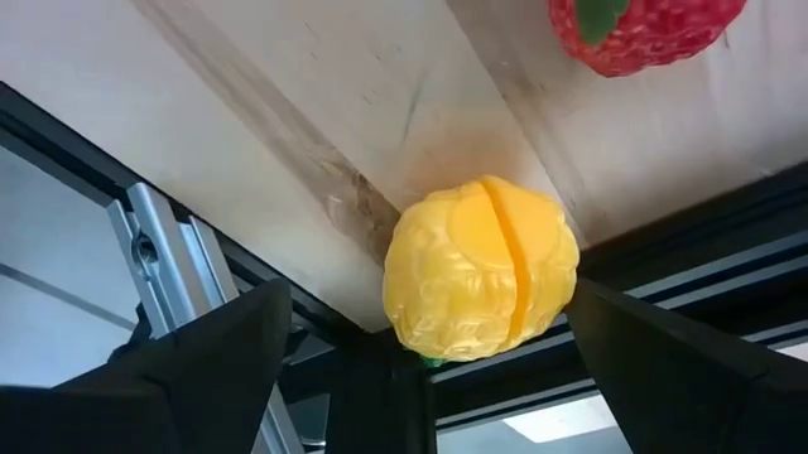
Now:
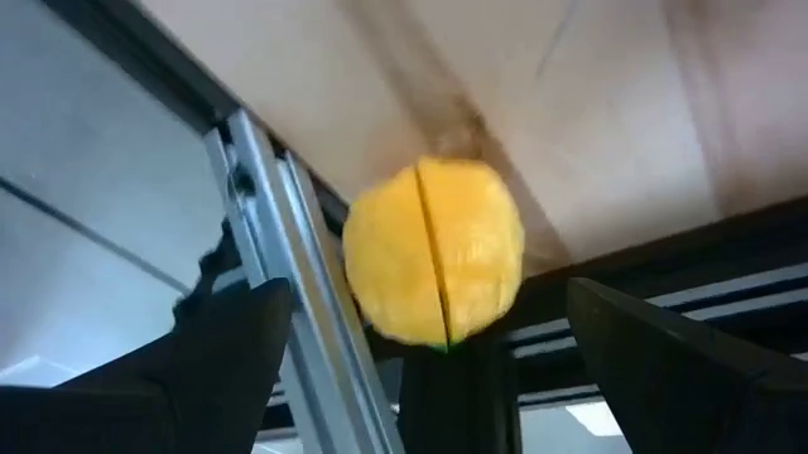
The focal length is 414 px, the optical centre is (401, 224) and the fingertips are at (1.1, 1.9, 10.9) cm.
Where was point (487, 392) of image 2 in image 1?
[403, 421]
